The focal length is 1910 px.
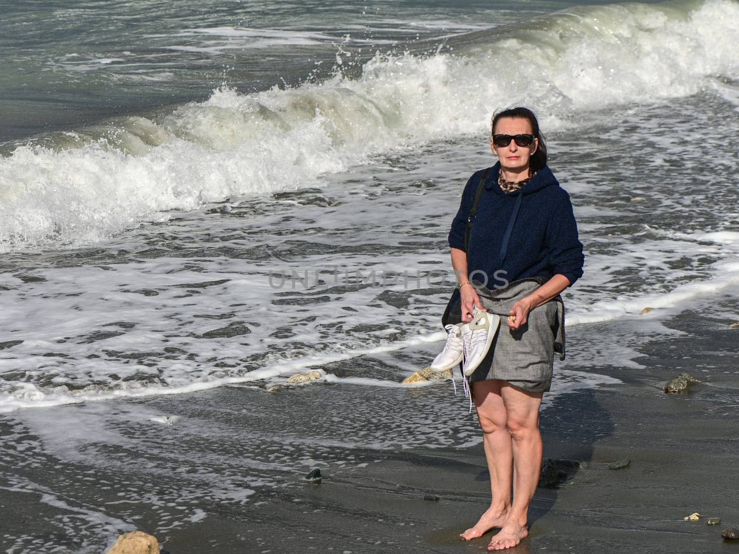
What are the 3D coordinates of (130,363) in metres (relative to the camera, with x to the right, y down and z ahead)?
(-1.50, 0.55, 11.98)

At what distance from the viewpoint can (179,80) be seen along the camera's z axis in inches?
1427

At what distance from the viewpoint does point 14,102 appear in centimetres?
3126

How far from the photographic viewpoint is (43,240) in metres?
19.1

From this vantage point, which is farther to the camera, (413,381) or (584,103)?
(584,103)

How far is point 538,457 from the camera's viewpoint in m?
7.24

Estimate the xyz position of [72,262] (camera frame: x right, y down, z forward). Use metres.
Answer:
(-2.68, -0.13, 17.23)

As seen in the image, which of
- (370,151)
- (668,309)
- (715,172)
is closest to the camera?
(668,309)

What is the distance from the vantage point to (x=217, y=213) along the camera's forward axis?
21494mm

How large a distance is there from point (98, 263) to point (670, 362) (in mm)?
6976

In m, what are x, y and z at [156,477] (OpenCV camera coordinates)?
(-0.96, 0.90, 8.58)

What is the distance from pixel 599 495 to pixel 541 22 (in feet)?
123

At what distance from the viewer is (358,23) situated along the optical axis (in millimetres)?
53067

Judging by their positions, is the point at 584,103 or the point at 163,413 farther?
the point at 584,103

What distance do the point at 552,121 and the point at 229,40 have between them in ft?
49.3

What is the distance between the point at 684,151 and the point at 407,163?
3.83 metres

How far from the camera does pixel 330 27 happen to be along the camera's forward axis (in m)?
51.0

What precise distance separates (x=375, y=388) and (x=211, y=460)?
235 cm

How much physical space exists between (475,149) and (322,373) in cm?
1728

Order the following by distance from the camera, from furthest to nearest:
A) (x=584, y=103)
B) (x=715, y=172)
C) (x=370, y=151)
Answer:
1. (x=584, y=103)
2. (x=370, y=151)
3. (x=715, y=172)

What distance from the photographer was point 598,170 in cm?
2423

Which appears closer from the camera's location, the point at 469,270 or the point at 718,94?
the point at 469,270

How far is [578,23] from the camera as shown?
45.2 meters
